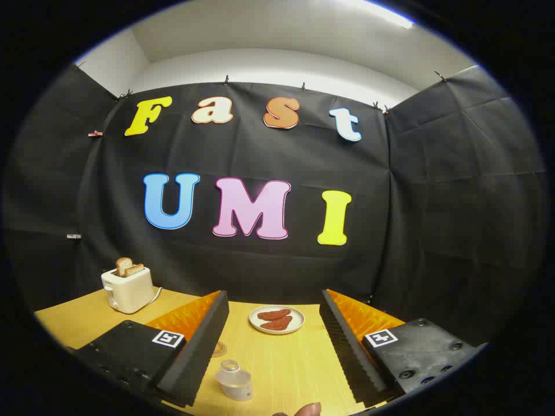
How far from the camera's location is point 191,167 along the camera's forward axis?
842 millimetres

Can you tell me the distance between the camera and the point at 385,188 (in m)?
0.946

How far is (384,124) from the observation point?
996mm

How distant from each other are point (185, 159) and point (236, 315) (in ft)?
2.720

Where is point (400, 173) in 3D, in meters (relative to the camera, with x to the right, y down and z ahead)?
(0.686, -0.228, 0.882)

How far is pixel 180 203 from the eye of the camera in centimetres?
82.1

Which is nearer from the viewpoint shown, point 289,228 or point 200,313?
point 200,313

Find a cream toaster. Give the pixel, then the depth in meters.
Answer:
(128, 289), 0.427 meters

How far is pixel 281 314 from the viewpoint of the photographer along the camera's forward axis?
1.930ft

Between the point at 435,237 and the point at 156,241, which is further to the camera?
the point at 156,241

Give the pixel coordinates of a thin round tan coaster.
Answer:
(218, 348)

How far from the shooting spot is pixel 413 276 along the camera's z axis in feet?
2.226

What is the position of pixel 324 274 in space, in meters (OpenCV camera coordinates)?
(0.229, 0.375, 0.859)

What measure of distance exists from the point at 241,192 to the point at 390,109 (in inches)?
45.44

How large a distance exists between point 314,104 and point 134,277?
1.308 metres

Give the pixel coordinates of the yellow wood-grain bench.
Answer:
[284, 364]

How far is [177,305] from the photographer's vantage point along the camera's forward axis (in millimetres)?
571

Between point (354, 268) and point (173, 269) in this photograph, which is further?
point (354, 268)

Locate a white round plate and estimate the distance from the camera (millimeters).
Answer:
(256, 319), 530 millimeters

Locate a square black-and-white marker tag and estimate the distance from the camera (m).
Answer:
[167, 338], 0.056 m

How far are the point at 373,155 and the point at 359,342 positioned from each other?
111.6 cm

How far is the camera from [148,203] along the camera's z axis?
0.802 m
